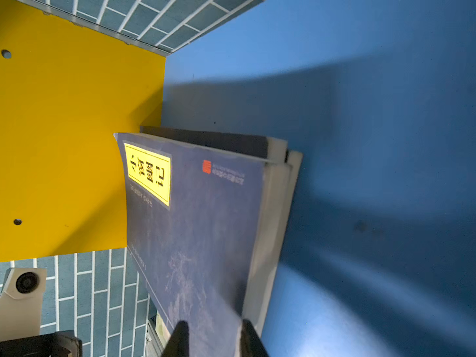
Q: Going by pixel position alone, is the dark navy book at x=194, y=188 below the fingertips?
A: No.
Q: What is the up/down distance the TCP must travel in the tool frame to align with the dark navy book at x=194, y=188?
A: 4.1 cm up.
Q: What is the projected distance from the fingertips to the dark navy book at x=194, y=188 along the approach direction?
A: 4.6 cm in the pointing direction.
